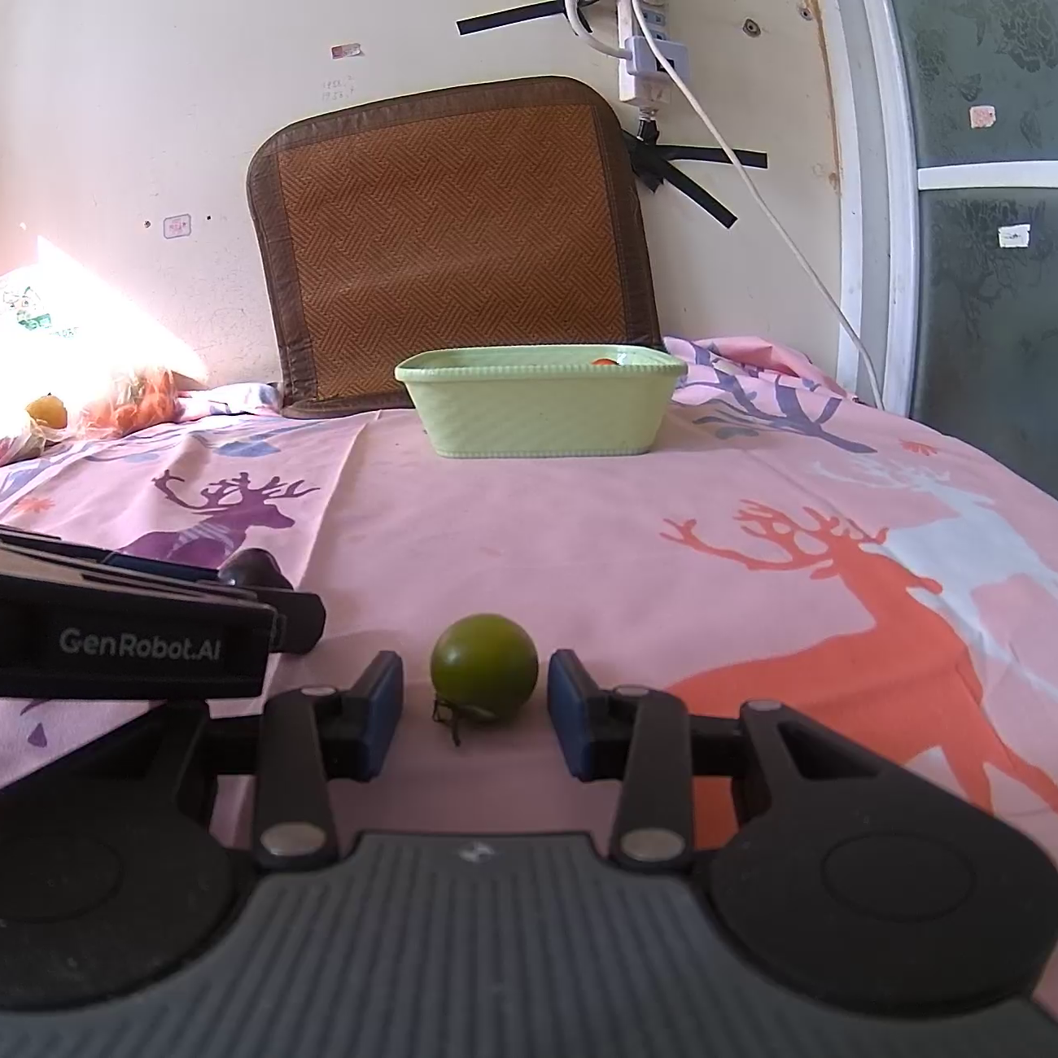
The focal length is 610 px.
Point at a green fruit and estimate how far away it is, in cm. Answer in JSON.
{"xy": [483, 659], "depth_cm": 14.8}
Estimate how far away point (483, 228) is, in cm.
54.9
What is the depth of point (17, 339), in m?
0.498
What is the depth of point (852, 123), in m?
0.475
